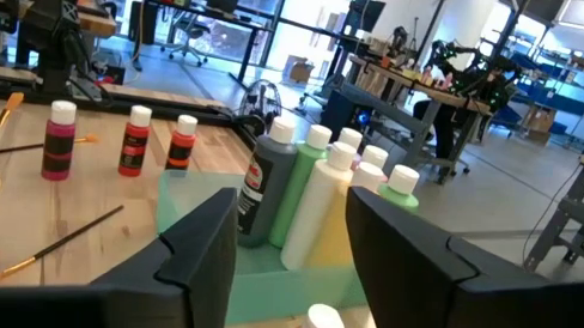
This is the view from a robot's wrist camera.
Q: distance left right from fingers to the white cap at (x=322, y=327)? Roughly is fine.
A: Close to 3 centimeters to the right.
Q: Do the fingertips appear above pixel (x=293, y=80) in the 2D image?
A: Nope.
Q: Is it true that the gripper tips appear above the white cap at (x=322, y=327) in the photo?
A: Yep.
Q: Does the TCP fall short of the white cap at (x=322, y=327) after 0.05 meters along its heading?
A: Yep
